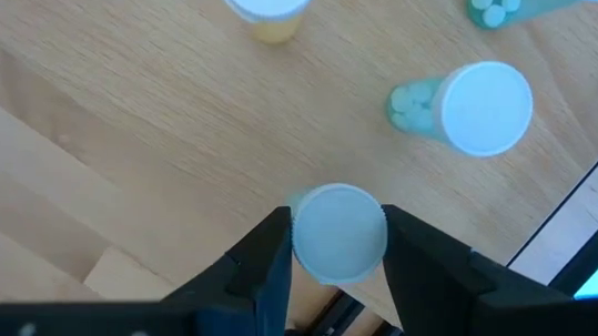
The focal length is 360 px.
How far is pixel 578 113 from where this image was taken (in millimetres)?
164

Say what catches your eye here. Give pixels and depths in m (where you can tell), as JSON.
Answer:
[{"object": "green bottle", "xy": [335, 233], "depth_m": 0.095}, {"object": "shelf", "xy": [114, 130]}]

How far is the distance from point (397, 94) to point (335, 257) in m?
0.086

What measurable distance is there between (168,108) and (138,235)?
7.61 inches

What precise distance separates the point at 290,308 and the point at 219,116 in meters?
0.226

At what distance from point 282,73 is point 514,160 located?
0.380 ft

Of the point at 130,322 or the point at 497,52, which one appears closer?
the point at 130,322

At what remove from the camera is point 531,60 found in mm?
157

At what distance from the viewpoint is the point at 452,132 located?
0.101 m

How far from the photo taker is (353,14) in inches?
5.90

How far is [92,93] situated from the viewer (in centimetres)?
15.0

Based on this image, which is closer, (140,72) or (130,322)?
(130,322)

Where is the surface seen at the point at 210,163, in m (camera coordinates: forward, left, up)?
(0.157, 0.039, 0.002)

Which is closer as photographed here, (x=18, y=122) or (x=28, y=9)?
(x=28, y=9)

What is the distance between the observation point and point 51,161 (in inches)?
11.53

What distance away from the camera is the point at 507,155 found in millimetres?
166

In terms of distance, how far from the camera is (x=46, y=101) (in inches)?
11.22

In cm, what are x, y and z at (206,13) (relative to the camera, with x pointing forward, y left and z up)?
(14.7, 3.8, 6.4)
